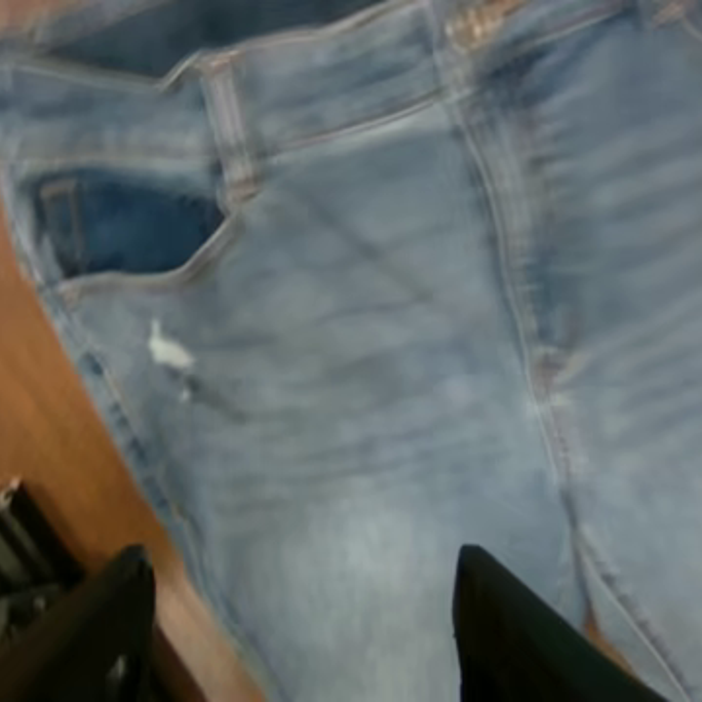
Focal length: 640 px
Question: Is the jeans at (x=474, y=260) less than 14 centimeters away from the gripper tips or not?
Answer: no

